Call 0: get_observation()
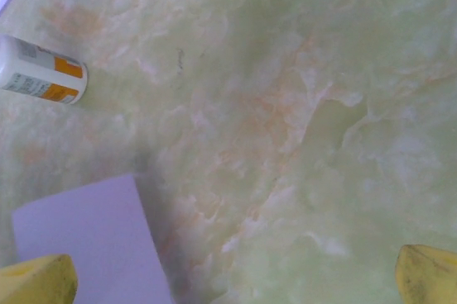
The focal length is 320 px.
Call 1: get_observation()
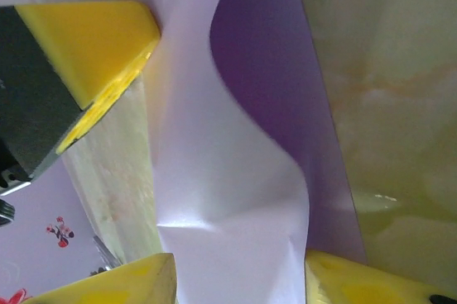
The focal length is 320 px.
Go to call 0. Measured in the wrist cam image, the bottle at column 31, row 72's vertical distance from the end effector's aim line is 3 millimetres up.
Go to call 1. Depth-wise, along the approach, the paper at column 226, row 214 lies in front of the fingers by 31 millimetres.
